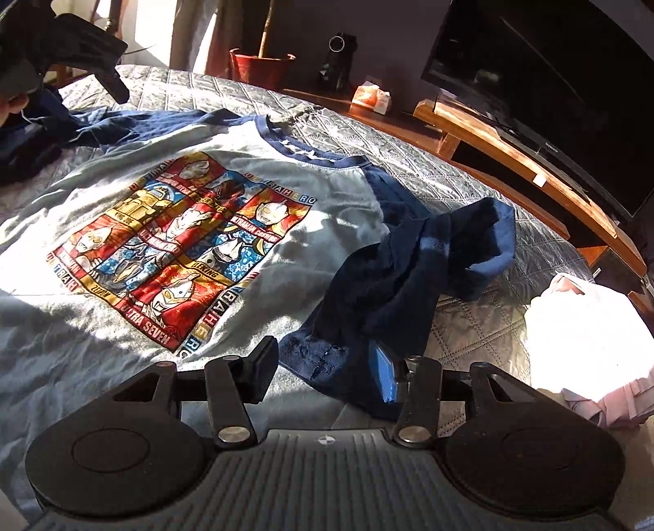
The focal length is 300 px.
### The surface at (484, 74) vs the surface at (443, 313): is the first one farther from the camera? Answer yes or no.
yes

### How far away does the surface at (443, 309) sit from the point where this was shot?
26.6 cm.

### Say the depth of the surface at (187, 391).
The depth is 8.3 cm.

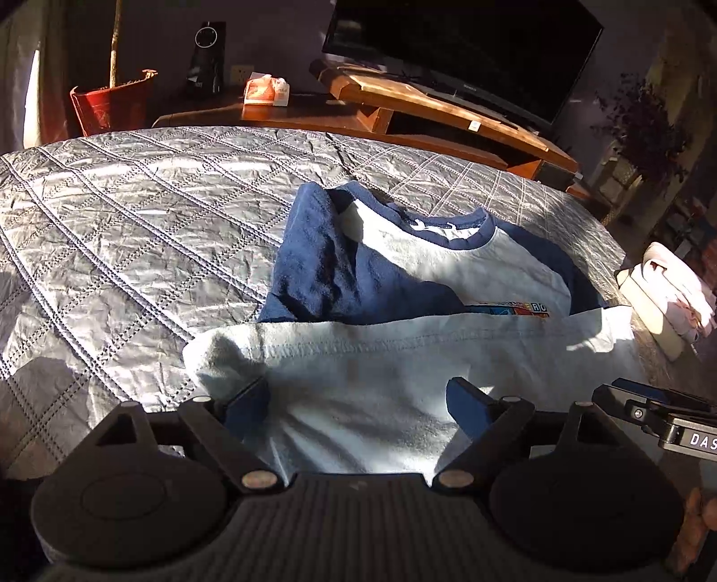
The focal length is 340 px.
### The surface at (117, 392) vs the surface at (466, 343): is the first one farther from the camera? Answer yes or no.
no

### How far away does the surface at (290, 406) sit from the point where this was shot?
15.1 cm.

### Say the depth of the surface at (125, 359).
The depth is 14.7 cm.

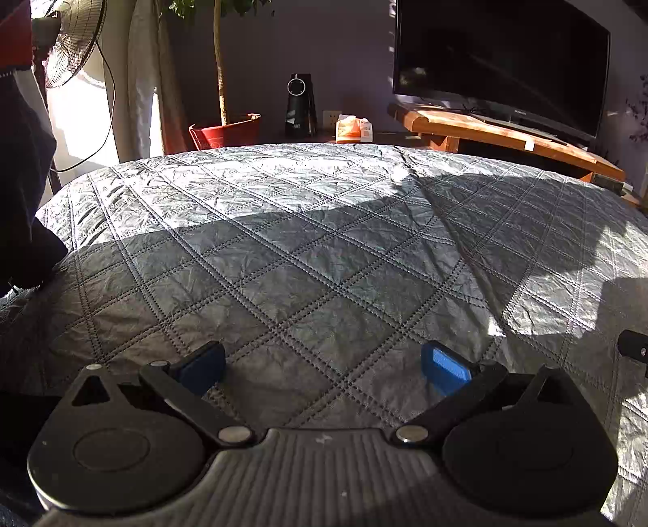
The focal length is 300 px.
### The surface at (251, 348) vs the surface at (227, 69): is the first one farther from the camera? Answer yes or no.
no

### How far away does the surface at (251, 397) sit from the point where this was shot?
13.5 cm.

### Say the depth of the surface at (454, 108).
The depth is 103.5 cm.

